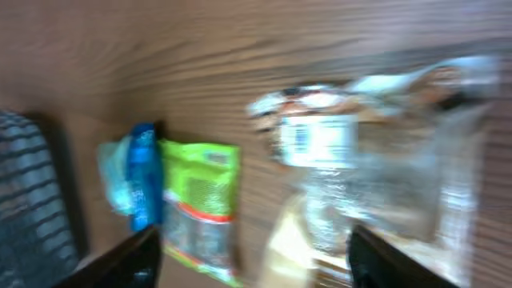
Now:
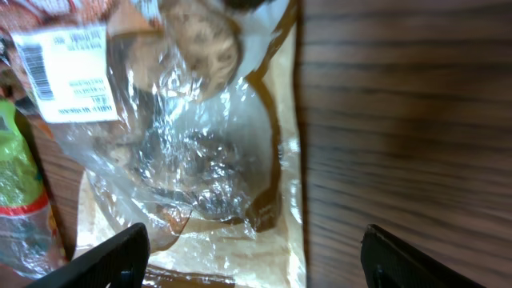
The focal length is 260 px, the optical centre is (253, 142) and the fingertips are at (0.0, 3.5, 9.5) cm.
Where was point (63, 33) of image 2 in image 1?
[325, 118]
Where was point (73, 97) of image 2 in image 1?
[323, 153]
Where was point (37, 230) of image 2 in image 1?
[225, 236]
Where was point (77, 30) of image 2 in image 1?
[335, 117]
